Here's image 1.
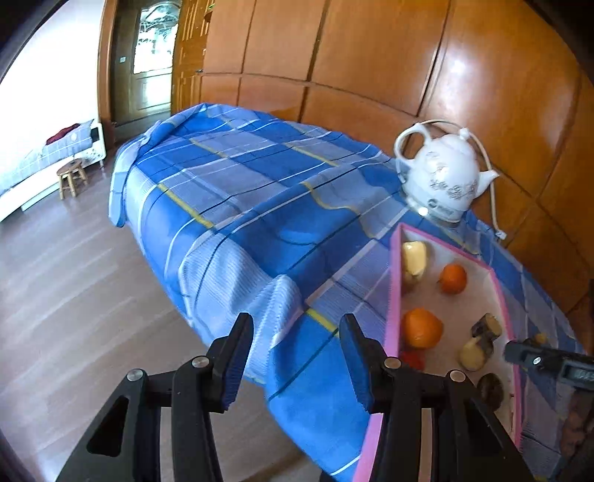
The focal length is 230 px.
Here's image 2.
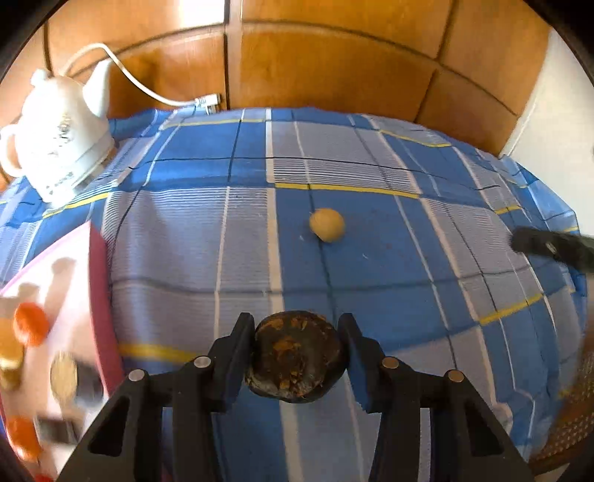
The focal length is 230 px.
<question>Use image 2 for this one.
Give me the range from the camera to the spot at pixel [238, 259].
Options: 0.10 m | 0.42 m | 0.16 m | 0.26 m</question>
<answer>0.16 m</answer>
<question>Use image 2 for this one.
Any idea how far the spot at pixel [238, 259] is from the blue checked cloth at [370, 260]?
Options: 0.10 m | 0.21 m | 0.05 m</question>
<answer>0.10 m</answer>
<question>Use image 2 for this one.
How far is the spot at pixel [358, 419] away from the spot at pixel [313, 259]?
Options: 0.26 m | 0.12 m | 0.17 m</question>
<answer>0.12 m</answer>
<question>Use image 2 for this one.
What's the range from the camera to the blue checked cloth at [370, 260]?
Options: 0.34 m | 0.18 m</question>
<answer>0.18 m</answer>
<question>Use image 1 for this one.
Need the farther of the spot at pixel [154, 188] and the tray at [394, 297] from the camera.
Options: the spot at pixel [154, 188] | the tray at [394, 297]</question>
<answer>the spot at pixel [154, 188]</answer>
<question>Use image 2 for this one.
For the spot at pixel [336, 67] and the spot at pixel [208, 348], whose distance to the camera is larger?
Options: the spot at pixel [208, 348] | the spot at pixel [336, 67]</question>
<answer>the spot at pixel [336, 67]</answer>
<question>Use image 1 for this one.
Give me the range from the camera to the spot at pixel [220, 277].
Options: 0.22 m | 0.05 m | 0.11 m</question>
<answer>0.22 m</answer>
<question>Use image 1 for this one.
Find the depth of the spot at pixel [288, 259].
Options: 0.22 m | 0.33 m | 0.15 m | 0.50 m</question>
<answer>0.22 m</answer>
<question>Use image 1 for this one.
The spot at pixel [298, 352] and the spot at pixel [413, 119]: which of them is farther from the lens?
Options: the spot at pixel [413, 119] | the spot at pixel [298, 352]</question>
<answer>the spot at pixel [413, 119]</answer>
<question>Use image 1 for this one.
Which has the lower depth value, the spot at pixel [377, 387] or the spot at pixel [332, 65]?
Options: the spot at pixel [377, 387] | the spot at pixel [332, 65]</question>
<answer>the spot at pixel [377, 387]</answer>
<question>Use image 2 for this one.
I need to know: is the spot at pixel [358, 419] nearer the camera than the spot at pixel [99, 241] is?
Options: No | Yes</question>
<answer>Yes</answer>
